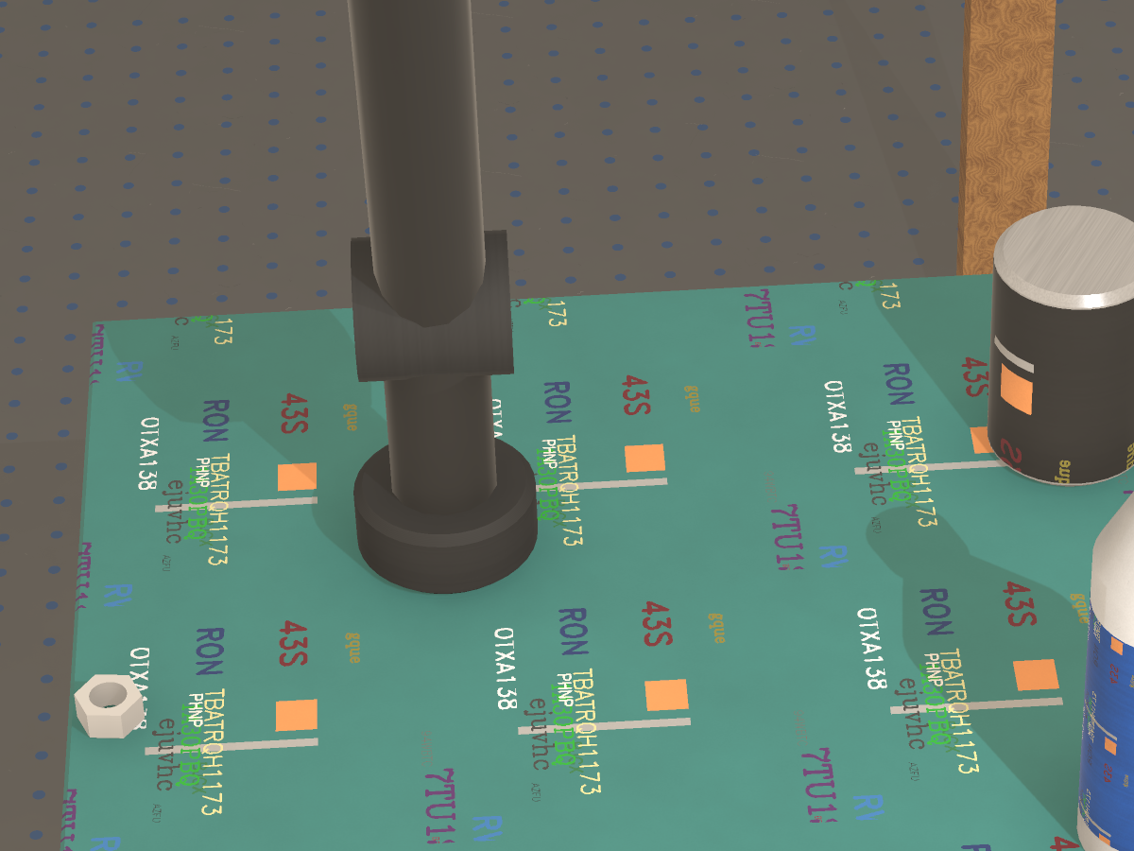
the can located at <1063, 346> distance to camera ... 6 ft
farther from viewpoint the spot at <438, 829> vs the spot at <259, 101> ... the spot at <259, 101>
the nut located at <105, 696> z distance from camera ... 6 ft
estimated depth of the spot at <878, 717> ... 6 ft
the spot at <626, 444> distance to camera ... 7 ft
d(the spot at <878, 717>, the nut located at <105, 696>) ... 1 ft
